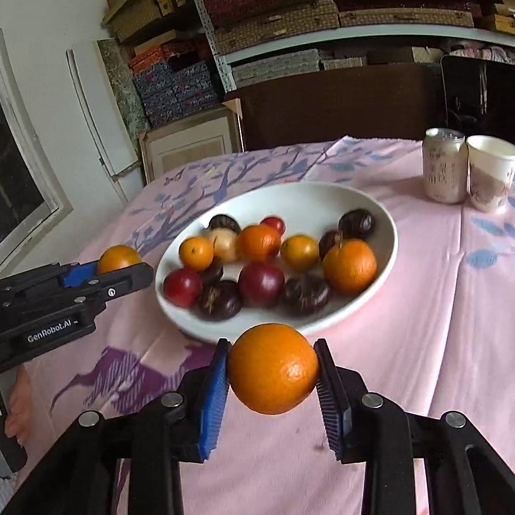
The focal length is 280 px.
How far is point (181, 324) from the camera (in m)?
0.222
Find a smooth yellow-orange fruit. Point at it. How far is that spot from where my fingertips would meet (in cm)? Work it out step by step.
Where the fingertips would meet: at (275, 354), depth ≈ 12.9 cm
Smooth yellow-orange fruit: at (272, 363), depth ≈ 9.5 cm
Forward = object depth − fingertip depth = 9.5 − 12.9 = -3.4 cm
Right of the fingertips ≈ -0.1 cm
Down from the fingertips ≈ -0.6 cm
Distance = √(forward² + right² + down²) = √((-3.4)² + (-0.1)² + (-0.6)²) = 3.5 cm
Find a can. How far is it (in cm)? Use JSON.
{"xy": [444, 145], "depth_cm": 26.9}
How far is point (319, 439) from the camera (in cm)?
16.5
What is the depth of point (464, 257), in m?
0.238
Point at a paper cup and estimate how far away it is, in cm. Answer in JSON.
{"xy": [492, 158], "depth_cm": 22.5}
